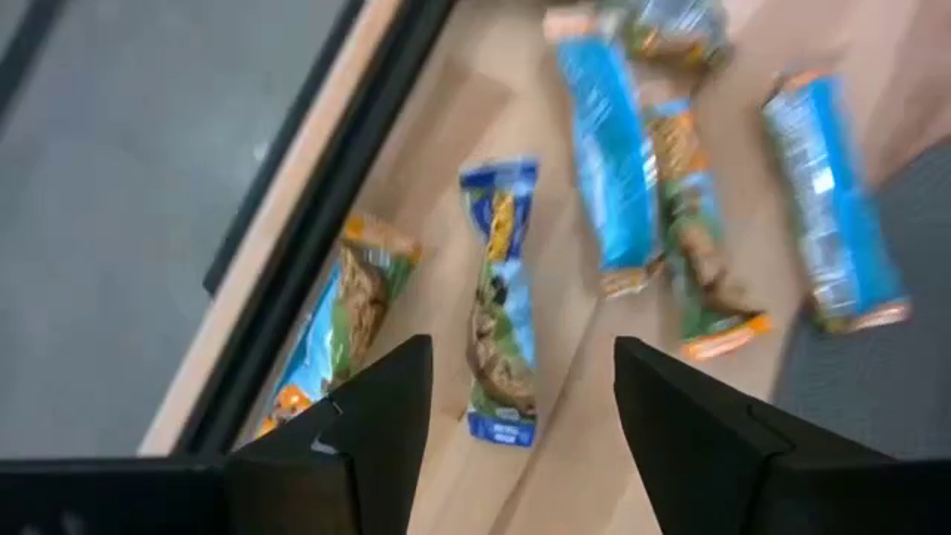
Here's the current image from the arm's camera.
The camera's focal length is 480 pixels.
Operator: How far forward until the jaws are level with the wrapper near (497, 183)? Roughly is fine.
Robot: It's 0.12 m.
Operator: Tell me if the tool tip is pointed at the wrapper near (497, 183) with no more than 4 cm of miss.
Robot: yes
